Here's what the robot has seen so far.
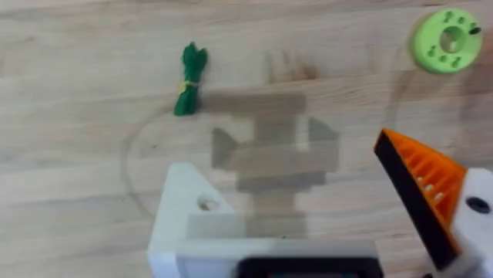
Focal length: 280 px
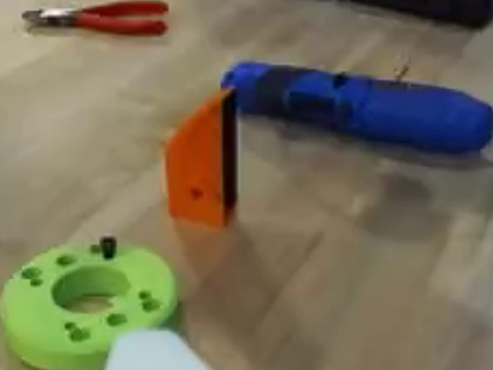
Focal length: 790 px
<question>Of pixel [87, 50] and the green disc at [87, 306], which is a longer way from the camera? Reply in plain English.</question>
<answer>Pixel [87, 50] is more distant.</answer>
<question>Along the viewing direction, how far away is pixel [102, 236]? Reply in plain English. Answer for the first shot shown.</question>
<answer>Looks like 0.418 m.</answer>
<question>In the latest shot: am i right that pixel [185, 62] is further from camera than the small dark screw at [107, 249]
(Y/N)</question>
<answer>Y</answer>
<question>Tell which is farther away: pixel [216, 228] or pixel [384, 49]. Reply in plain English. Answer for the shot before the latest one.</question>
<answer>The more distant is pixel [384, 49].</answer>
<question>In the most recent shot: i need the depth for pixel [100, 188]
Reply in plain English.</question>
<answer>It's 0.526 m away.</answer>
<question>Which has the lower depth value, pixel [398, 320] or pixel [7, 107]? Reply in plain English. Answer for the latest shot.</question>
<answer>Pixel [398, 320] is closer.</answer>
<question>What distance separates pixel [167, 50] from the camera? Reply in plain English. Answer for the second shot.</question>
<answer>Somewhere near 0.724 m.</answer>
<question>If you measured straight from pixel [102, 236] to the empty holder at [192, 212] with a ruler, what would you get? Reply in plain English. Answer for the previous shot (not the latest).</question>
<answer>~0.361 m</answer>
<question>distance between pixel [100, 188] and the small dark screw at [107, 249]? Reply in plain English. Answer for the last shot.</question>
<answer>0.105 m</answer>
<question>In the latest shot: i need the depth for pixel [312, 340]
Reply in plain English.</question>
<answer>The camera is 0.406 m from pixel [312, 340].</answer>
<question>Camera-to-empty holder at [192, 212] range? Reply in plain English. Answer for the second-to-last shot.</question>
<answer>Around 0.129 m.</answer>
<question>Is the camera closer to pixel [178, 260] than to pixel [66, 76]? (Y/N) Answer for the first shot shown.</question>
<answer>Y</answer>
